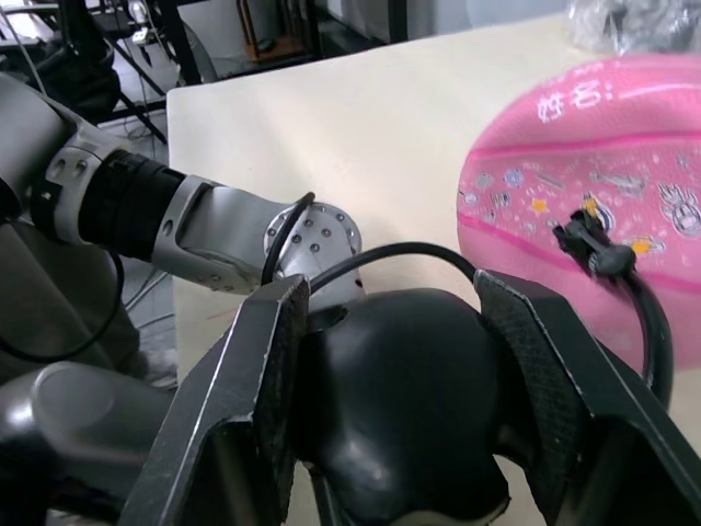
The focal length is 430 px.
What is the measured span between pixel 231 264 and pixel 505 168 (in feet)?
0.534

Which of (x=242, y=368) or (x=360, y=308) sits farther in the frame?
(x=360, y=308)

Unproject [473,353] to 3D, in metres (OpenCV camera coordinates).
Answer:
(0.021, 0.016, 0.074)

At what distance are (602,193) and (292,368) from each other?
0.190 metres

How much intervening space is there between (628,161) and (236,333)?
0.200 m

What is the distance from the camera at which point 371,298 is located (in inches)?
3.41

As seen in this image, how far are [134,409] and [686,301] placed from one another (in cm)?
41.0

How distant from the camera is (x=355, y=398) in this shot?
69mm

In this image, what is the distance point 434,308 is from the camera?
0.265 feet

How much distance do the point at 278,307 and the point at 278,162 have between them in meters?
0.449

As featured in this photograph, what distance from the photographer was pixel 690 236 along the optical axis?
17.0 centimetres

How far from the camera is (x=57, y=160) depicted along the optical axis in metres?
0.224

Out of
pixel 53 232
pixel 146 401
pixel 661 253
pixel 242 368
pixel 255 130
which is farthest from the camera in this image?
pixel 255 130

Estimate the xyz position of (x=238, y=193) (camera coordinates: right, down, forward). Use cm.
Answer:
(-6.7, -3.9, 25.7)

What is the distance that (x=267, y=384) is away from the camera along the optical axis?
64 mm

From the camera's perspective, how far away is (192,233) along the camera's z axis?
0.242 m

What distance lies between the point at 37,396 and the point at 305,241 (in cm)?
28.3

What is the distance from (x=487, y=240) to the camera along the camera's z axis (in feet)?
0.797

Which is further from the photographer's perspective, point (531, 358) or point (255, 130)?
point (255, 130)

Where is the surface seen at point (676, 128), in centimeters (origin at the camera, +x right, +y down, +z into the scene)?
(13.6, -5.4, 17.5)

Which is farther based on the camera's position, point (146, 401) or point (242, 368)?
point (146, 401)

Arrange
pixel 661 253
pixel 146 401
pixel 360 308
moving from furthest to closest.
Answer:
pixel 146 401 > pixel 661 253 > pixel 360 308

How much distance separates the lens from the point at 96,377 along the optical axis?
0.382 m
